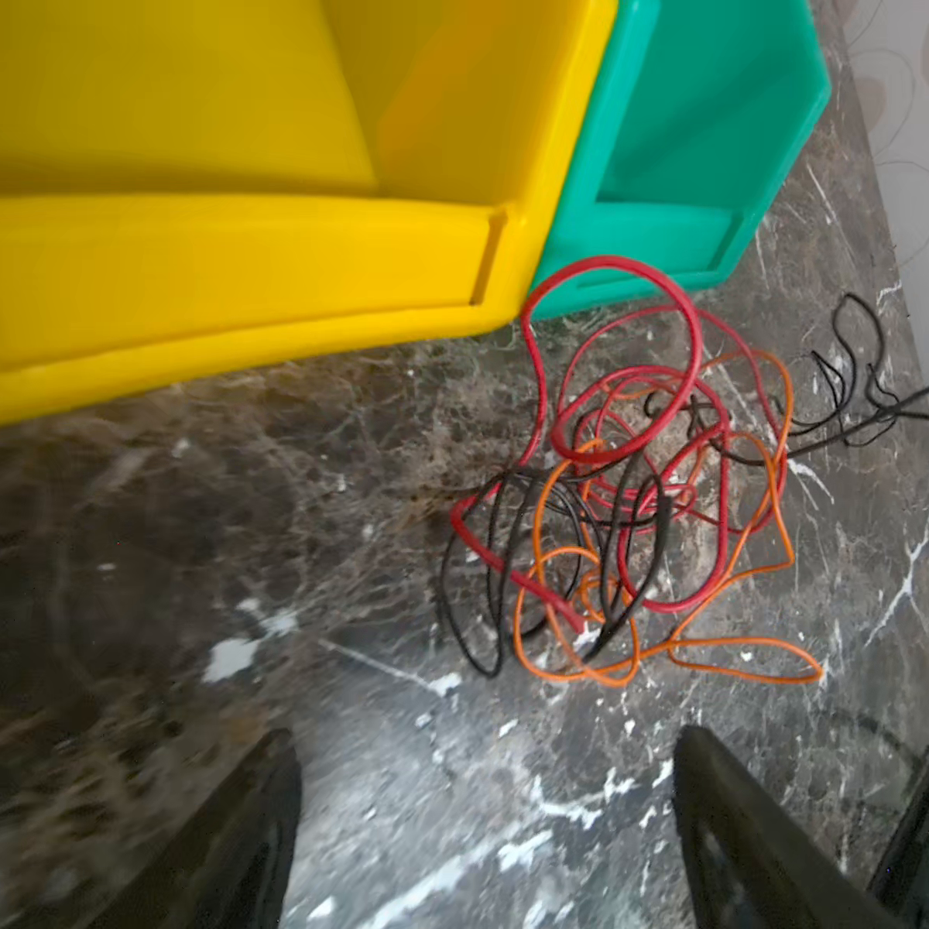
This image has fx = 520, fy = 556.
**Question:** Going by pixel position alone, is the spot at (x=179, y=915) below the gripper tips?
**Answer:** yes

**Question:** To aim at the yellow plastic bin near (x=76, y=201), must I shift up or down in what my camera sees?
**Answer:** up

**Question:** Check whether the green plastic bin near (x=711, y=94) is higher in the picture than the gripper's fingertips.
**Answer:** yes

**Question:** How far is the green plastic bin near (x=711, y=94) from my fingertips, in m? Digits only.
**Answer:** 0.220

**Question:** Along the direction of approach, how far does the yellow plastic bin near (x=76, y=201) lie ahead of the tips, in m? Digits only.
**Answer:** 0.016

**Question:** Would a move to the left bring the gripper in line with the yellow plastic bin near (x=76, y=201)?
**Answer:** yes

